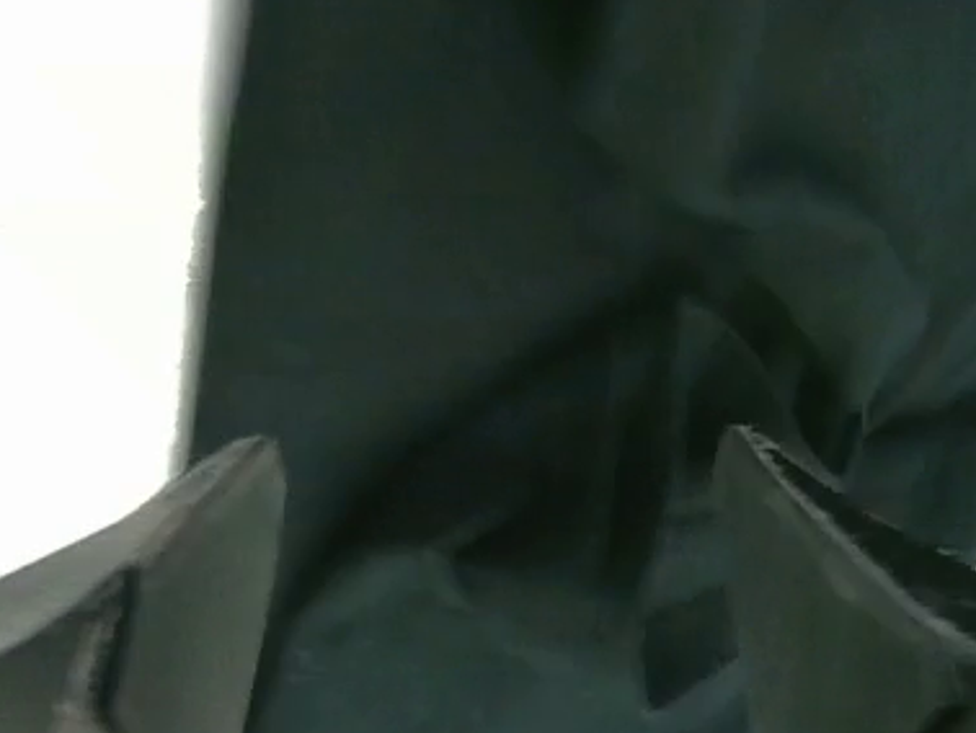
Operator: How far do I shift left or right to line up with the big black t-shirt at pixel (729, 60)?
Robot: 4.6 cm right.
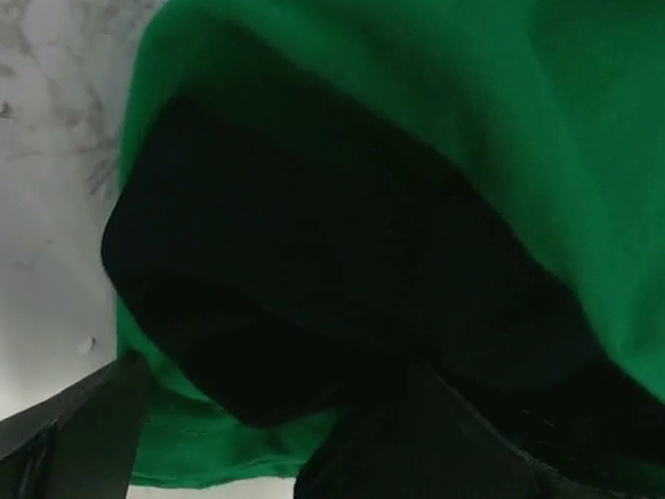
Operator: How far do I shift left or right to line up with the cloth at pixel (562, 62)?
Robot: 5.2 cm right.
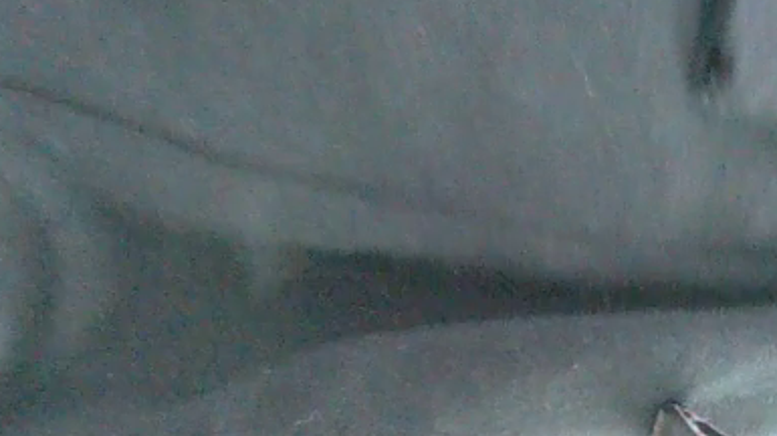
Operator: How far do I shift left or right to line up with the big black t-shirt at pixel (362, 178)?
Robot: 1.4 cm left.
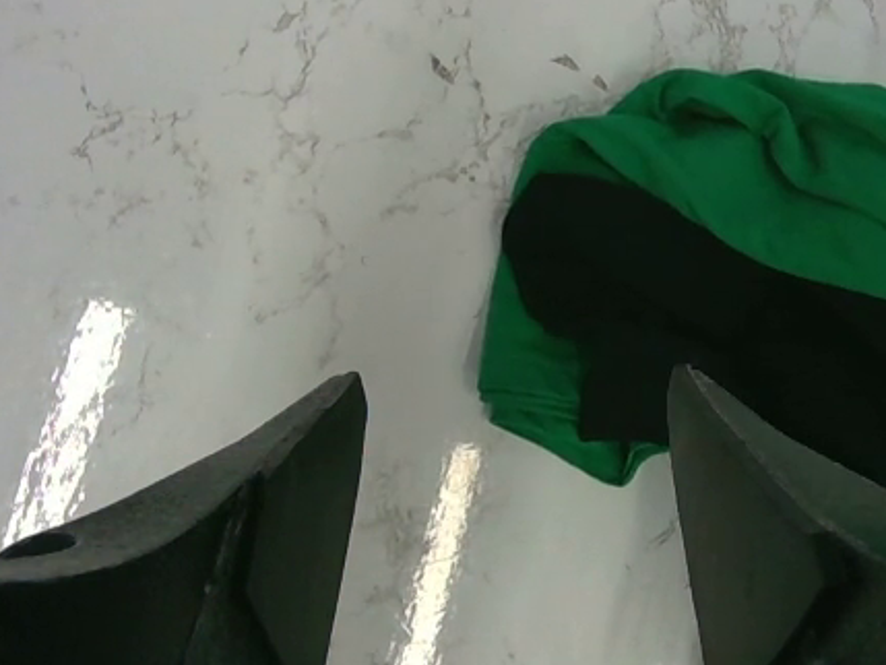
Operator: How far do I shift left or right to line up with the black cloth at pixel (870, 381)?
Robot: 14.4 cm right.
